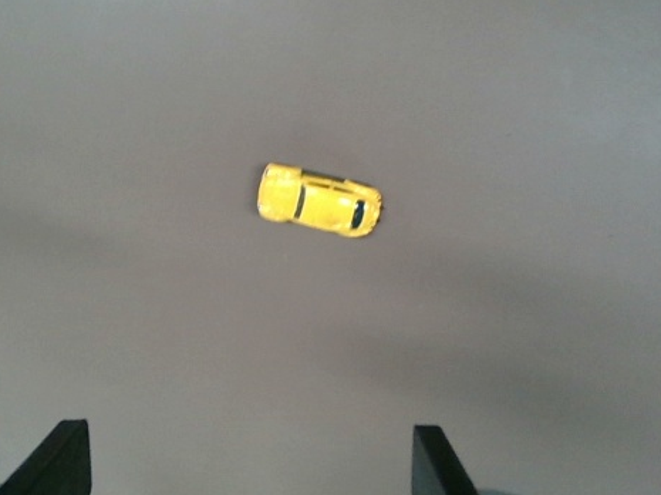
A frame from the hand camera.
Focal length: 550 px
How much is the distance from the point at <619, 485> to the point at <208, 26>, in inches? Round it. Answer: ~23 inches.
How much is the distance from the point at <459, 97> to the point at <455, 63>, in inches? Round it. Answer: ~1 inch.
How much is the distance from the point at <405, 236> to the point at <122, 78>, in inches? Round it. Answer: ~11 inches.
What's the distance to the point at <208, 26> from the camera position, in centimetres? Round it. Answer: ~45 centimetres.
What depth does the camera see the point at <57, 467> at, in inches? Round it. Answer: ~5 inches.
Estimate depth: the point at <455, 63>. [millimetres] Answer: ~459 millimetres.
